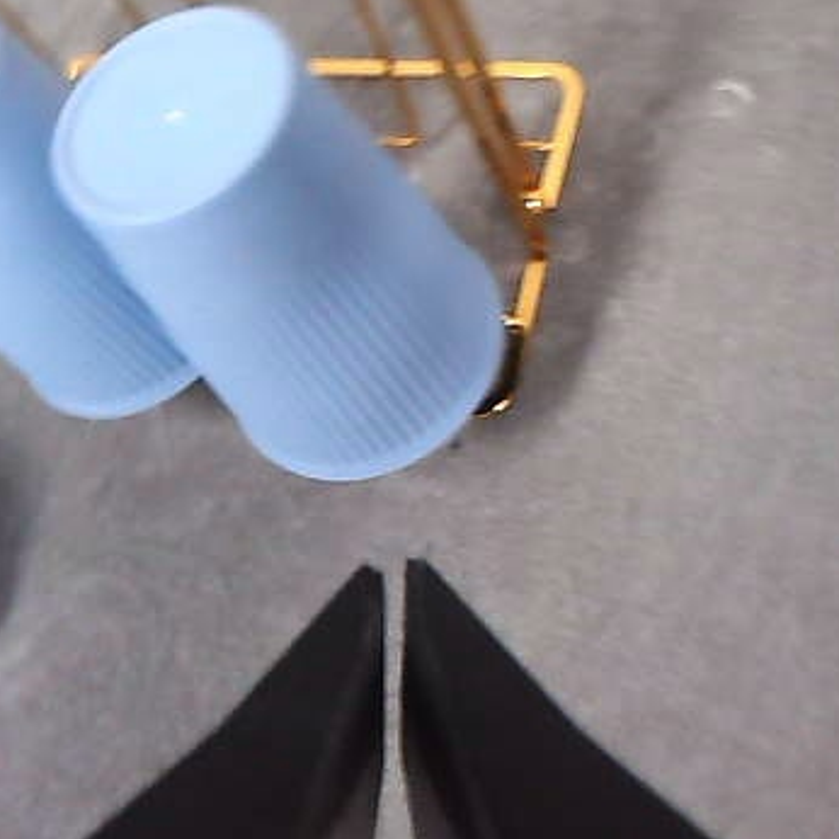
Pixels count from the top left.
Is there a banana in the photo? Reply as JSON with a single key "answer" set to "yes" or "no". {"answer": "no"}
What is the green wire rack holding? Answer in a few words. The rack is gold, not green; it holds cups.
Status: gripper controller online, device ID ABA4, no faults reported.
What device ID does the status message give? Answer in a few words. The device ID is ABA4.
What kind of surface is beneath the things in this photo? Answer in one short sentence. They are on a plain, mottled grey surface.
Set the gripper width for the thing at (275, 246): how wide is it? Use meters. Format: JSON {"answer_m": 0.064}
